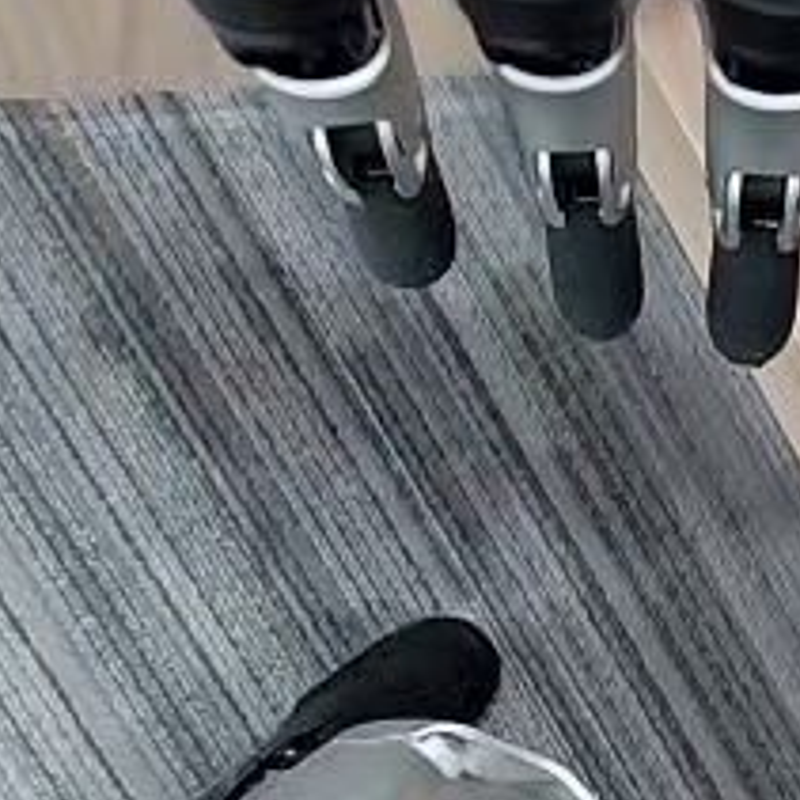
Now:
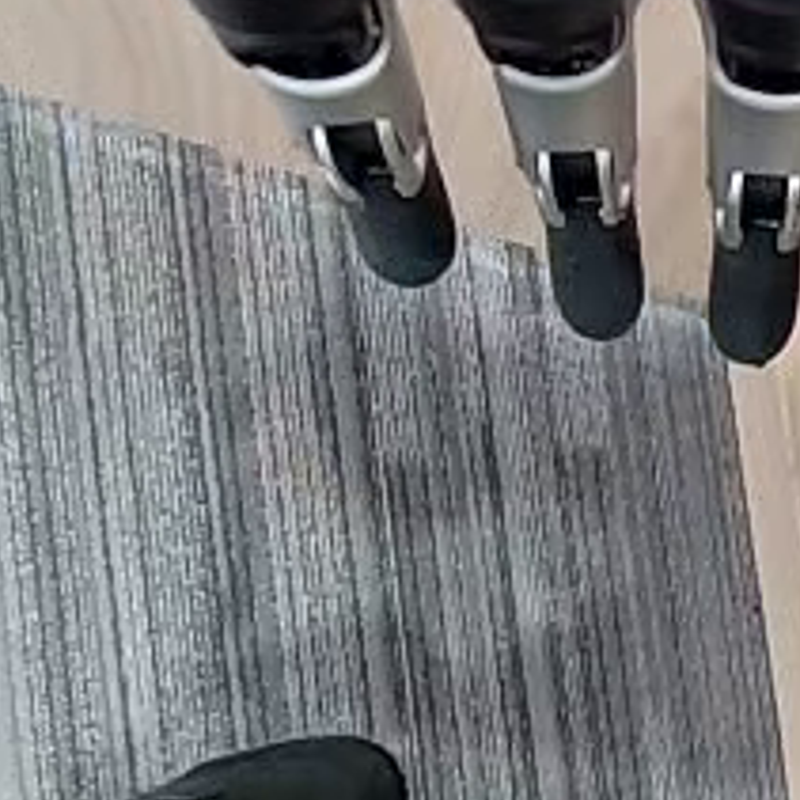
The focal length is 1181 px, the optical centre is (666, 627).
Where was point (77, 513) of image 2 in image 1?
[83, 511]
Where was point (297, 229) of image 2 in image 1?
[155, 153]
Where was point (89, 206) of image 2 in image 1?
out of view
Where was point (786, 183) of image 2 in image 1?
on the gripper
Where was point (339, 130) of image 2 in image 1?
on the gripper
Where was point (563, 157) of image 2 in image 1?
on the gripper
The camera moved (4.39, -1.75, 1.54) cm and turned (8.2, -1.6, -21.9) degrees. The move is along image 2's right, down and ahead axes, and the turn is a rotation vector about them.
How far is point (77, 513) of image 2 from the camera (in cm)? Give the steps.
Match in image 1: (83, 511)
Lens distortion: small
Without the rotation = (83, 511) rotated by (-8.2, 1.6, 21.9) degrees = (183, 480)
Disparity in x = 183 - 77 = 106 px
Pixels from centre = 183 - 666 = -483 px
Depth = (focal length * move right - pixels from centre * move ahead) / disparity = (1181 * 4.39 - (-483) * 1.54) / 106 = (5184.59 - (-743.82)) / 106 = 5928.41 / 106 = 55.9 cm
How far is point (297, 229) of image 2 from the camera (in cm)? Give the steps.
Match in image 1: (155, 153)
Lens distortion: small
Without the rotation = (155, 153) rotated by (-8.2, 1.6, 21.9) degrees = (388, 202)
Disparity in x = 388 - 297 = 91 px
Pixels from centre = 388 - 666 = -278 px
Depth = (focal length * move right - pixels from centre * move ahead) / disparity = (1181 * 4.39 - (-278) * 1.54) / 91 = (5184.59 - (-428.12)) / 91 = 5612.71 / 91 = 61.7 cm
